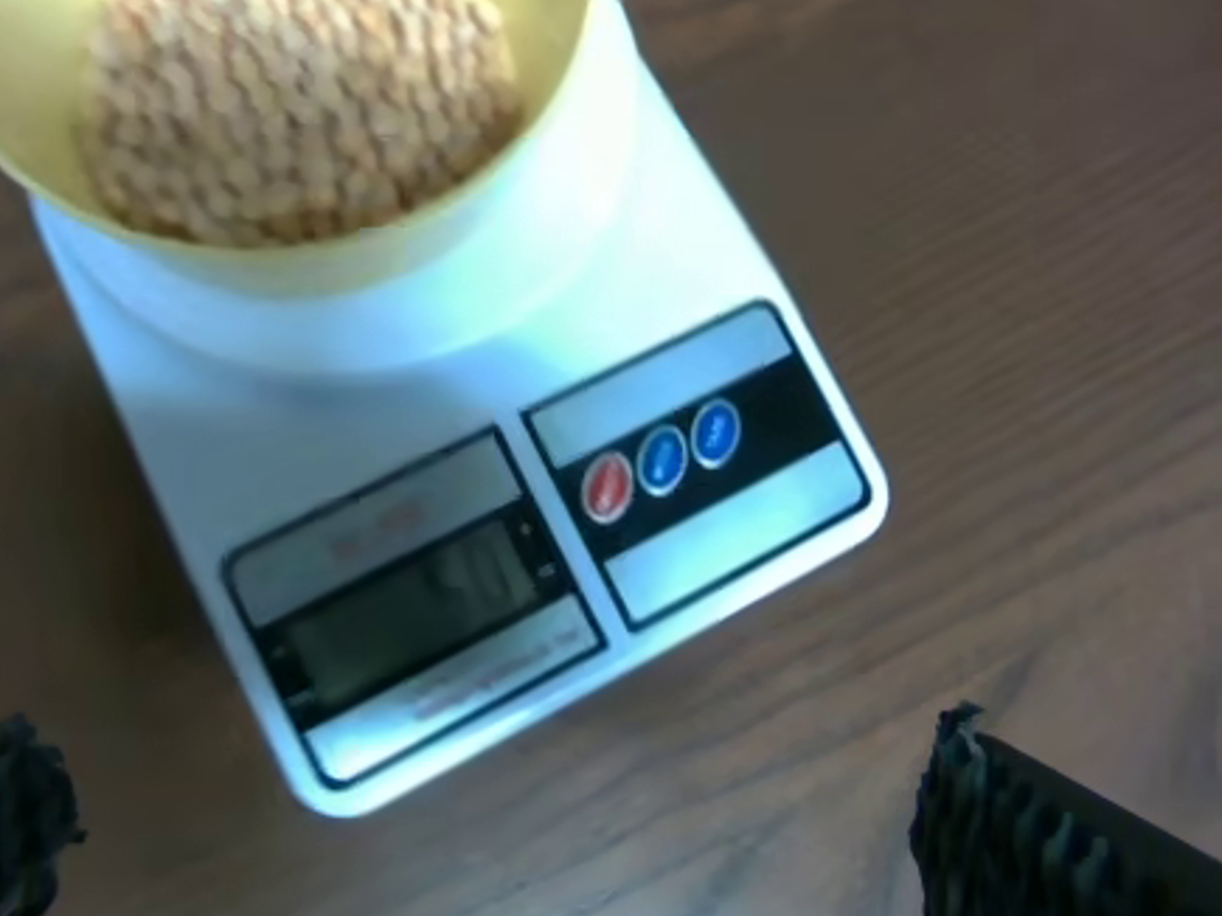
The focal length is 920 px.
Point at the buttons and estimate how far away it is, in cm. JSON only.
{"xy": [664, 465], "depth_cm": 20.8}
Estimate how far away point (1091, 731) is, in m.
0.22
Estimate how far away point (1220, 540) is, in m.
0.23
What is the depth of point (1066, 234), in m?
0.25
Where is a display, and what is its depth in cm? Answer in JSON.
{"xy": [425, 602], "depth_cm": 19.7}
